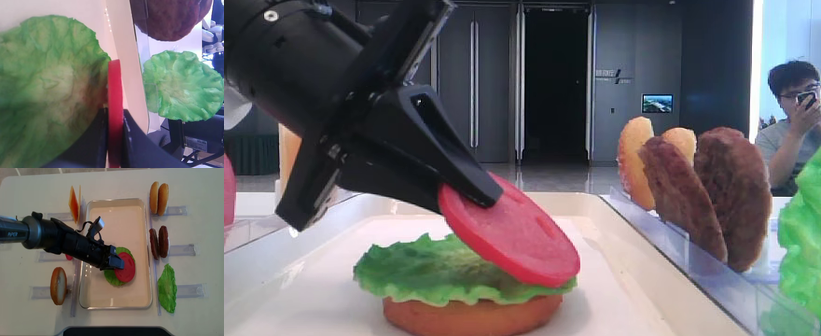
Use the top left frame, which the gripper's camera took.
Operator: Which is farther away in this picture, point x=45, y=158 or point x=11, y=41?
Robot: Point x=45, y=158
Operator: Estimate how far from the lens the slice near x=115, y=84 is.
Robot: 9.7 centimeters
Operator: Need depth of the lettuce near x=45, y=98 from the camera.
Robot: 11.4 centimeters
